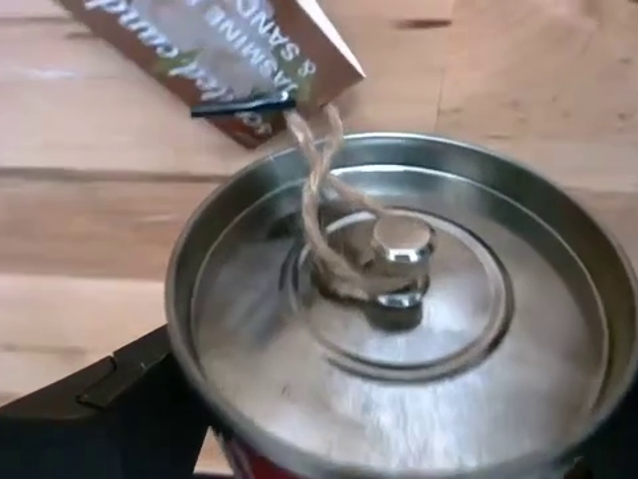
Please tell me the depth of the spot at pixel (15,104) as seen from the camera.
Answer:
8.8 cm
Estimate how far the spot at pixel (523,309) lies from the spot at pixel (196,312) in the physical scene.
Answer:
6.3 cm
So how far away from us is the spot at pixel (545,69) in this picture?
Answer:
7.4 cm
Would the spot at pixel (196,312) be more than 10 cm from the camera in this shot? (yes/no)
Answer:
no
